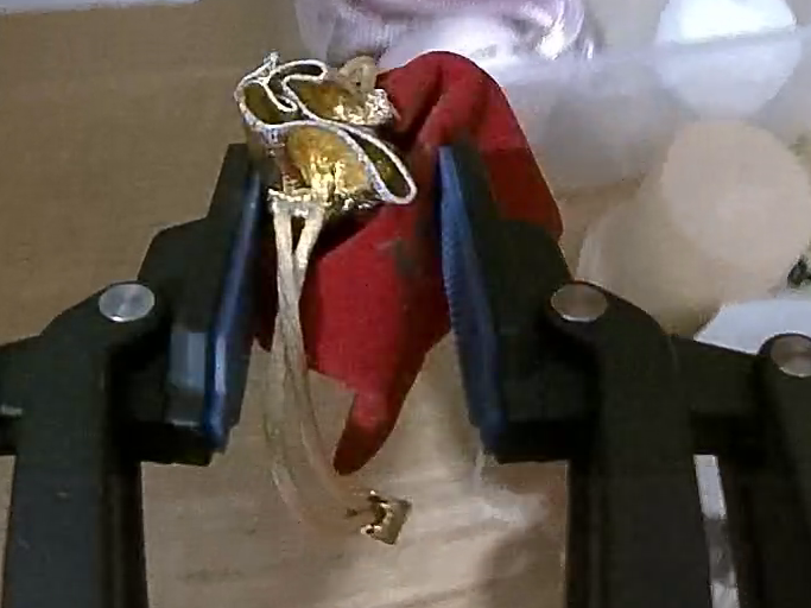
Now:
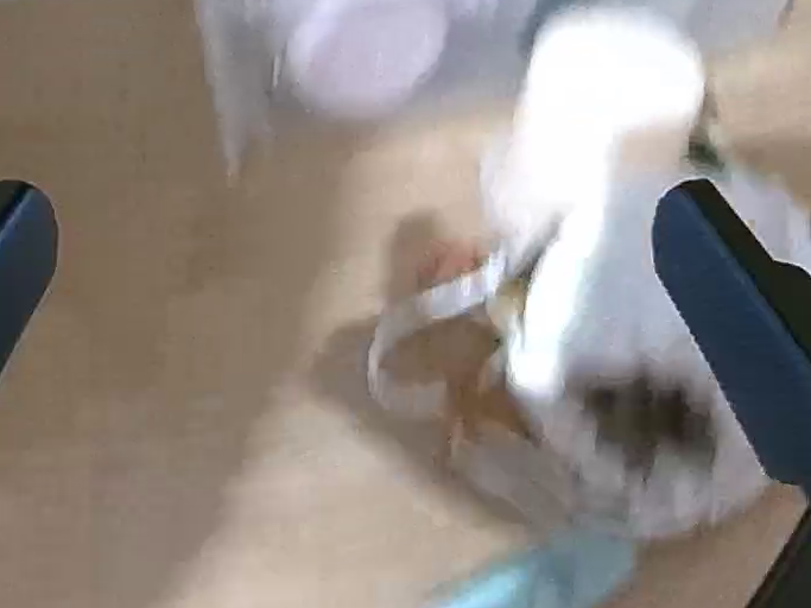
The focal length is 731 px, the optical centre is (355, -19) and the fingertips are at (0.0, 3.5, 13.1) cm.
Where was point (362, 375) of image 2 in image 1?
[454, 476]
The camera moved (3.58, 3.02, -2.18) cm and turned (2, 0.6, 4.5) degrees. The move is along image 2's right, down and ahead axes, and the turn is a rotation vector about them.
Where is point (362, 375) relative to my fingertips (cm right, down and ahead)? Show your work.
In image 1: (454, 476)
Lens distortion: too large to triangulate
Depth ~ 18.7 cm
Right of the camera ~ 0.2 cm
Down from the camera ~ 11.2 cm
Offset = (right, down, depth) - fingertips = (0.2, 11.2, 18.7) - (0.0, 3.5, 13.1) = (0.2, 7.7, 5.6) cm
Between the fingers? no
